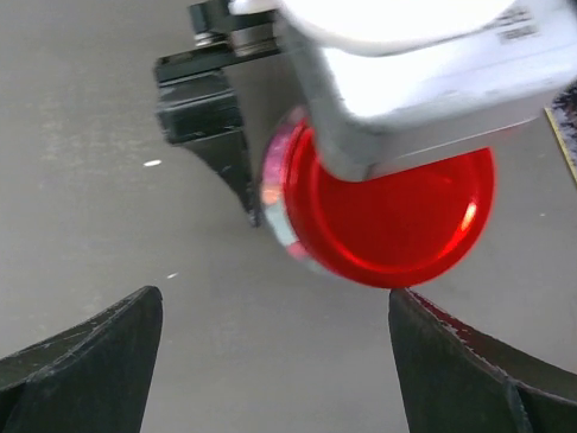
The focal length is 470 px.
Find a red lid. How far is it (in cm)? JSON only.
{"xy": [390, 231], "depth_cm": 14.3}
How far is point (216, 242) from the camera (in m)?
0.26
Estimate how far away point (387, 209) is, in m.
0.14
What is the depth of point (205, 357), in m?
0.26
